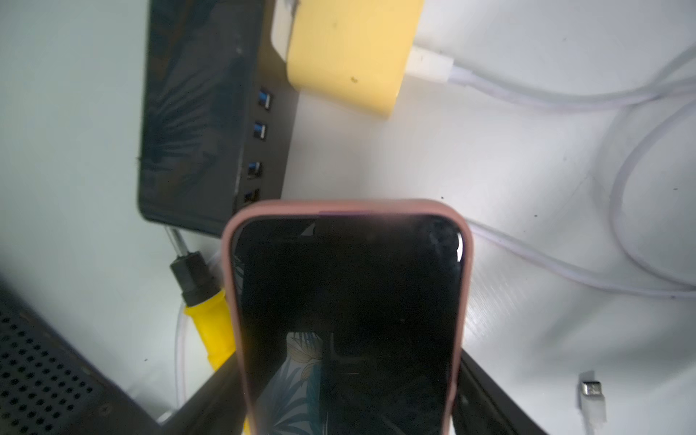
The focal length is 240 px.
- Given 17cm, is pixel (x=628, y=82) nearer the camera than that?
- yes
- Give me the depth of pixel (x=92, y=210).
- approx. 12.9cm
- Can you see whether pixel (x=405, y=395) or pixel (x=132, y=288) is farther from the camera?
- pixel (x=132, y=288)
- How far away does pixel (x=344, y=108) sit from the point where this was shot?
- approx. 11.2cm
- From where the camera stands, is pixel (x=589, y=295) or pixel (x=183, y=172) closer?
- pixel (x=183, y=172)
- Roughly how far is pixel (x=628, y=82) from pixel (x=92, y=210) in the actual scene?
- approx. 26.3cm
